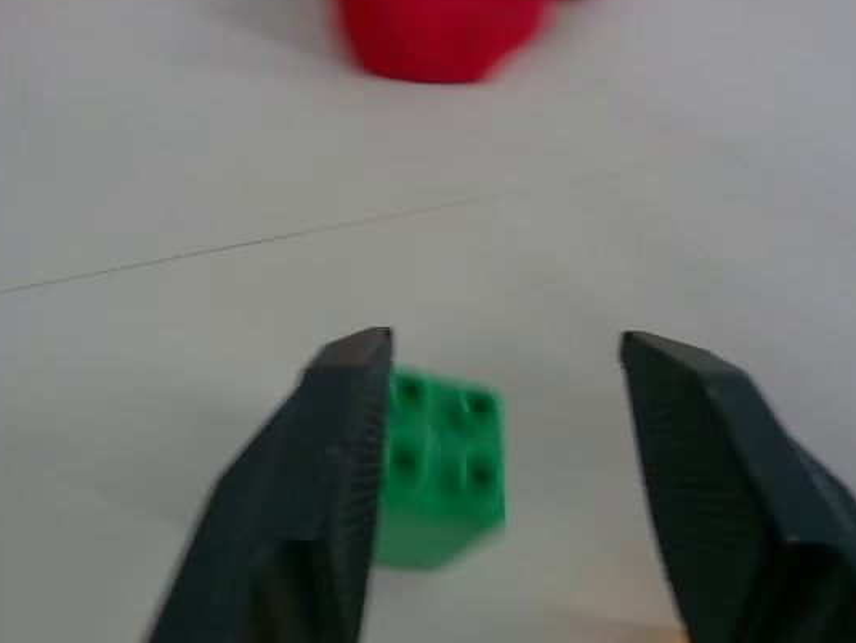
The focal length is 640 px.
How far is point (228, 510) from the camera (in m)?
0.064
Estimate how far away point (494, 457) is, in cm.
12.4
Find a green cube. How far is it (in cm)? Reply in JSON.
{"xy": [443, 493], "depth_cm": 11.8}
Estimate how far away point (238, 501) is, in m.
0.065
